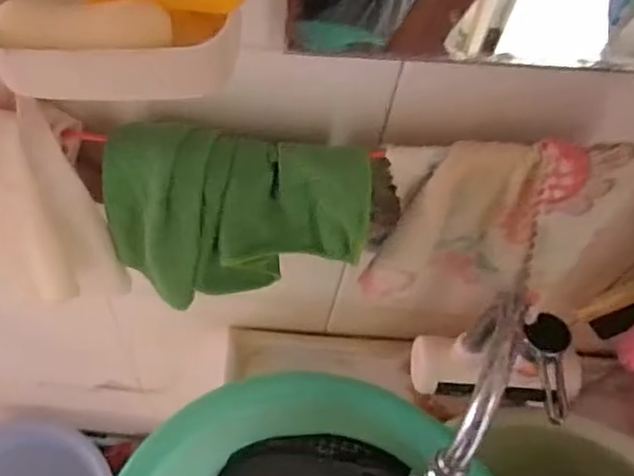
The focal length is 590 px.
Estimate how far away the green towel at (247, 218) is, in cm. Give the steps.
Edges: (102, 205), (373, 205)
Actual span ≈ 18.8 cm
Span in the image = 373 − 102 = 271 px
Distance = focal length × actual span / span in the image = 590 × 18.8 / 271 = 40.9 cm
